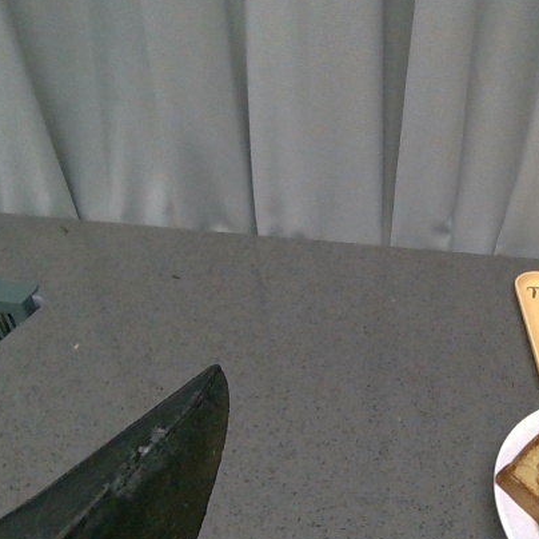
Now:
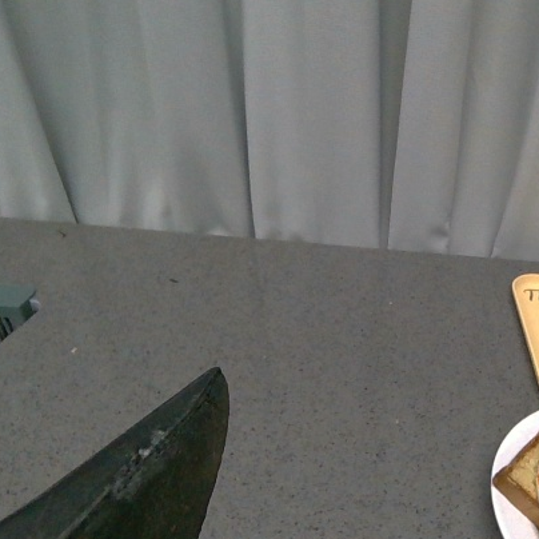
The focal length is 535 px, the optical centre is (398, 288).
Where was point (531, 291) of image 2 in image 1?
[534, 288]
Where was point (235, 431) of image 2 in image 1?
[237, 428]
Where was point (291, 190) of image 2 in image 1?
[294, 186]
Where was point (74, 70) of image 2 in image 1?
[76, 65]
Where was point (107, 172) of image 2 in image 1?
[109, 168]
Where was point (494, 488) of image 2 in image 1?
[497, 486]
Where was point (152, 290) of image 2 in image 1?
[155, 286]
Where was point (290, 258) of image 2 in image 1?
[292, 255]
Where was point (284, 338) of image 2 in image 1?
[287, 335]
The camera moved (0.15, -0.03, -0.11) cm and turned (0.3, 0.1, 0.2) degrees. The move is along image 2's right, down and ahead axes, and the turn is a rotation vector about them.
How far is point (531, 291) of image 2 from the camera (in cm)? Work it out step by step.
In image 1: (534, 288)
Lens distortion: small
Corrected for the turn = (534, 288) rotated by (-0.3, -0.1, -0.2) degrees = (533, 290)
Shift in x = 533 - 531 = 2 px, too small to triangulate
Depth by eye ≈ 66.4 cm
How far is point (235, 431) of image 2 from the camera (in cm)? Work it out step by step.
In image 1: (237, 428)
Lens distortion: small
Corrected for the turn = (237, 428) rotated by (-0.3, -0.1, -0.2) degrees = (236, 432)
Shift in x = 236 - 235 = 1 px, too small to triangulate
Depth by eye ≈ 44.5 cm
